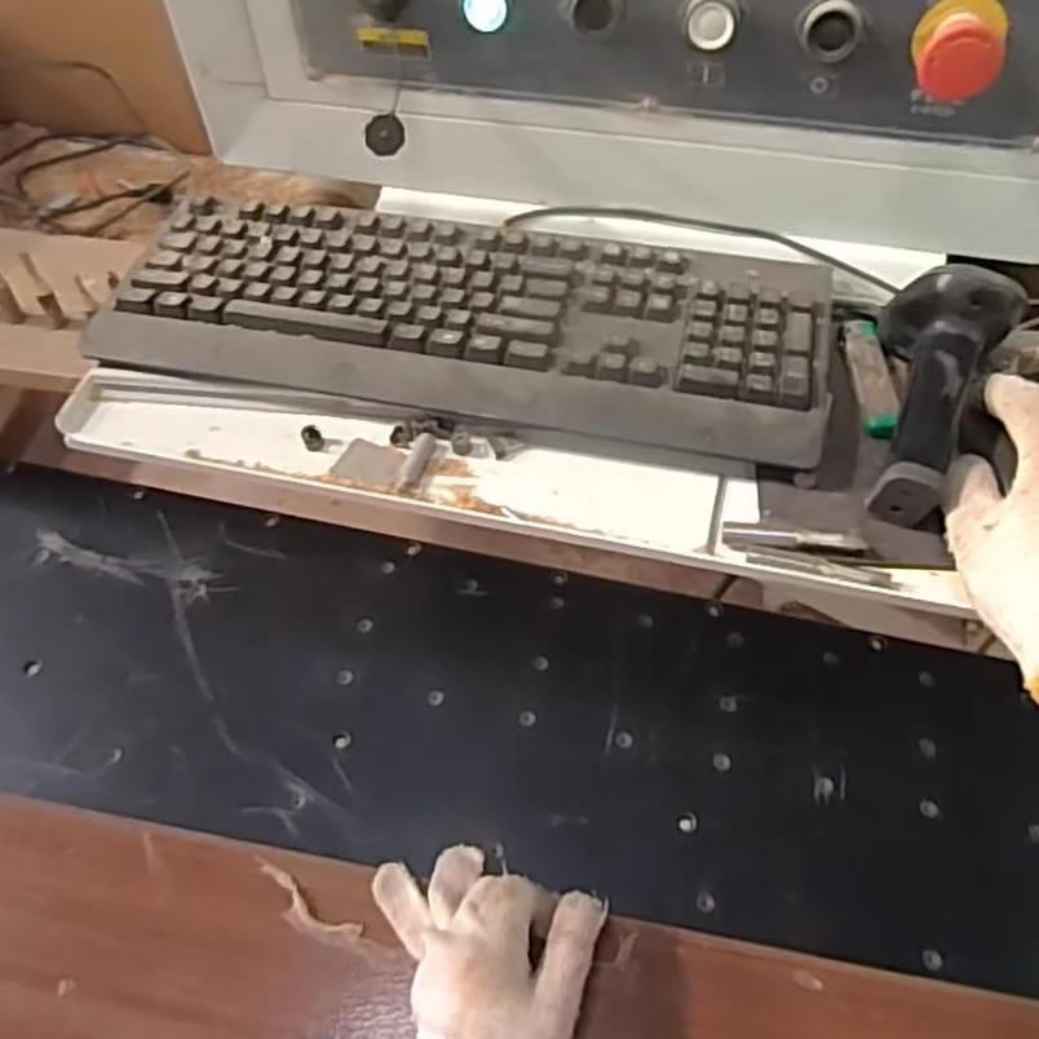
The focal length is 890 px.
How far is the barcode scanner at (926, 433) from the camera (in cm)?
48.9
